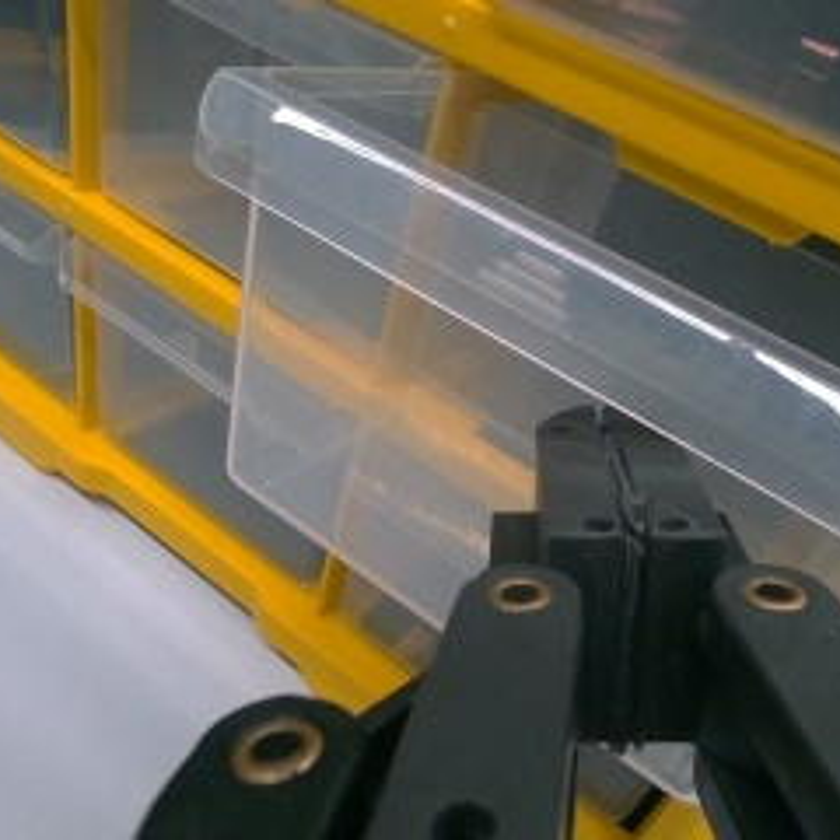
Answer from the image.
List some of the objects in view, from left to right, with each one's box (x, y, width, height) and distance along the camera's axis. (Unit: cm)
- clear plastic drawer: [63, 242, 263, 342], 24.8 cm
- clear plastic drawer: [102, 0, 332, 276], 20.1 cm

